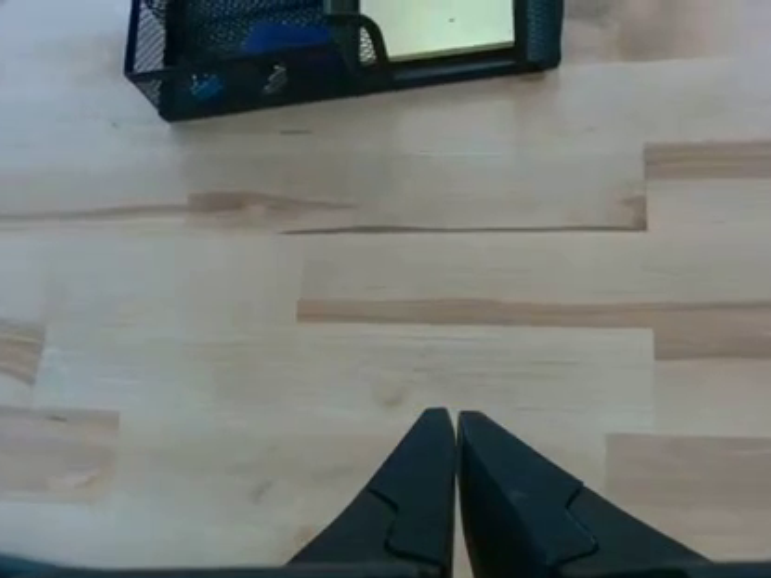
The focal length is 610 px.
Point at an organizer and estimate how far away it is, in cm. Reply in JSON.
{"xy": [223, 56], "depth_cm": 29.1}
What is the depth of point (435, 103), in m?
0.300
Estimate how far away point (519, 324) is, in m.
0.264
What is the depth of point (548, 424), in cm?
25.1
